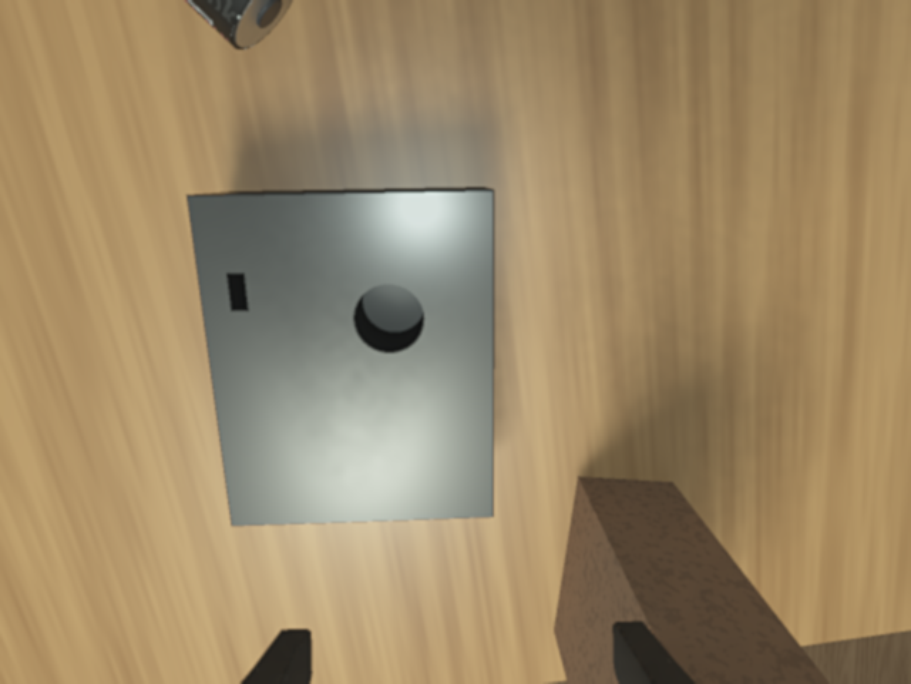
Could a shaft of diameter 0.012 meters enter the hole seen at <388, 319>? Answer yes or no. Yes
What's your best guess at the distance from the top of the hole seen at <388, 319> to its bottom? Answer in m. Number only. 0.023
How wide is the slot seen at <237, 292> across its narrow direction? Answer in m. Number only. 0.005
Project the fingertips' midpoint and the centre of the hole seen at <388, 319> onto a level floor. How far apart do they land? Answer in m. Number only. 0.063
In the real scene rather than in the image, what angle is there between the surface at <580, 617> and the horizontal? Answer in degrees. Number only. 90
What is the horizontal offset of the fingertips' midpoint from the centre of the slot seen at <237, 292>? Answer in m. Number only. 0.088
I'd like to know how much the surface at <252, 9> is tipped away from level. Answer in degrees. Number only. 87
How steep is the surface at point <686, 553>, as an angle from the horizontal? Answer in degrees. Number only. 90
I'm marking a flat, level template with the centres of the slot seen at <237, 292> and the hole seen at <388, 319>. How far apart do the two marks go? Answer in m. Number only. 0.040
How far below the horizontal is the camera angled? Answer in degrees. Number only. 74
